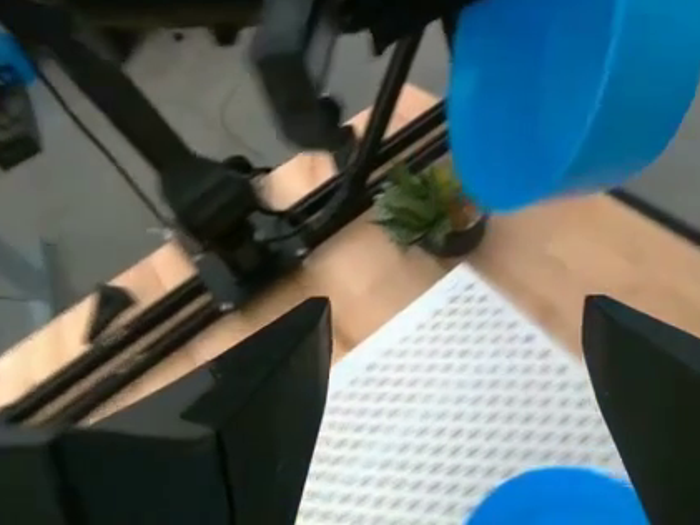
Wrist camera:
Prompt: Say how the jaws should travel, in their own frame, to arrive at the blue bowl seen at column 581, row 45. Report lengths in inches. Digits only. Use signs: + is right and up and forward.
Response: [+2.3, +2.0, +5.4]

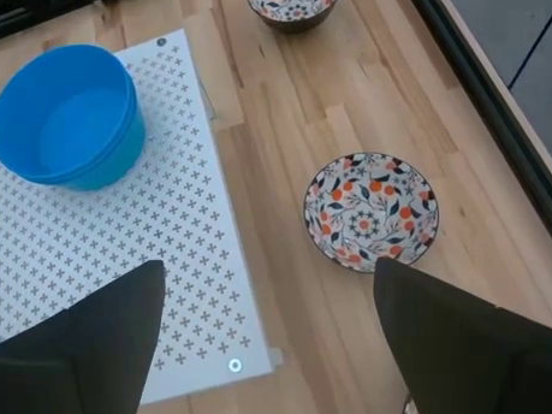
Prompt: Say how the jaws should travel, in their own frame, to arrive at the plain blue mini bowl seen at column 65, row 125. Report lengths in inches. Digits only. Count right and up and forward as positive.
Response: [-6.4, +0.1, +10.0]

